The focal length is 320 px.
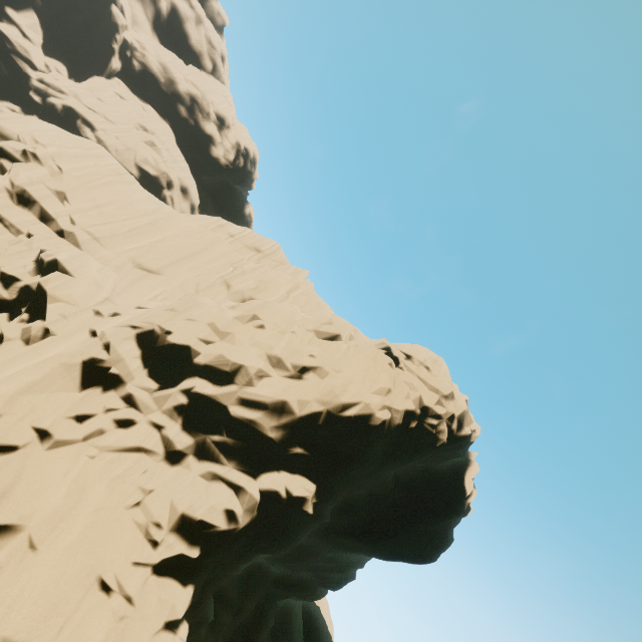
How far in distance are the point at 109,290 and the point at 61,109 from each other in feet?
195

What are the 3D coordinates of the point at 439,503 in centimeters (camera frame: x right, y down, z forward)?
(679, 1040, 1833)

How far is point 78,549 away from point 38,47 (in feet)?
263

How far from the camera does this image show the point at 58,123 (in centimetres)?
5350

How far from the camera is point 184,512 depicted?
36.5 feet

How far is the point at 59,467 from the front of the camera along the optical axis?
1070 cm

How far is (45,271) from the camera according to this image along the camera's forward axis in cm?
1512

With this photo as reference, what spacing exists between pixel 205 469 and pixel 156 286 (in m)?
13.2

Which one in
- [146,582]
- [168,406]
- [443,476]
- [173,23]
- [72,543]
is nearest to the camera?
[72,543]

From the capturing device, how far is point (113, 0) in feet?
201

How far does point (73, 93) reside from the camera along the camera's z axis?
180 ft

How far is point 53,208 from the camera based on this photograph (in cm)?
1916

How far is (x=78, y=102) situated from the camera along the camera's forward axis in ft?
180

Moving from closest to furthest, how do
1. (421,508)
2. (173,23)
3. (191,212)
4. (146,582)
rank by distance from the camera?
(146,582)
(421,508)
(191,212)
(173,23)

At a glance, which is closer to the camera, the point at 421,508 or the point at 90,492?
the point at 90,492

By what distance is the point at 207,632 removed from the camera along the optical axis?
1547 cm

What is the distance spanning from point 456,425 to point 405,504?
5.27 m

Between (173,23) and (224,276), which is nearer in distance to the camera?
(224,276)

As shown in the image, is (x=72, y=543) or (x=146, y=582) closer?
(x=72, y=543)

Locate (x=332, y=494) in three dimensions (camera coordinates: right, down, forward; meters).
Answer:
(0.46, 6.93, 12.86)

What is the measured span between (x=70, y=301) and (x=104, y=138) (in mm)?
57827

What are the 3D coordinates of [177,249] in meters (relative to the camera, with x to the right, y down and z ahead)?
(-11.05, -5.51, 24.64)

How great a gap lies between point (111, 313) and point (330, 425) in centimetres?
1119
